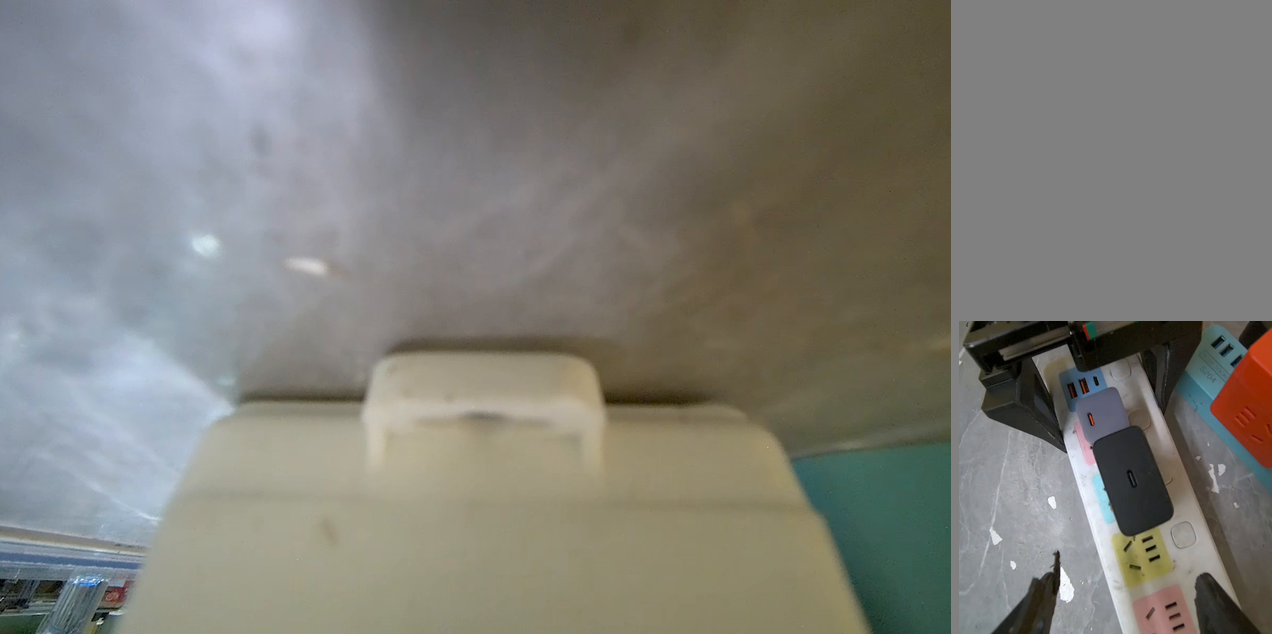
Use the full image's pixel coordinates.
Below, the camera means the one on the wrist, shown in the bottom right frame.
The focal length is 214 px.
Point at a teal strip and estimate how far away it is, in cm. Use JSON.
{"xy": [1204, 373], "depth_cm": 16.9}
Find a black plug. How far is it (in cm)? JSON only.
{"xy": [1134, 481], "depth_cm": 10.6}
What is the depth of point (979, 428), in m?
0.20
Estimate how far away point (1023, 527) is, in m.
0.18
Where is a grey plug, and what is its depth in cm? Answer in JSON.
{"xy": [1102, 414], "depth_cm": 12.9}
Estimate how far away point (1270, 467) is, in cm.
14.5
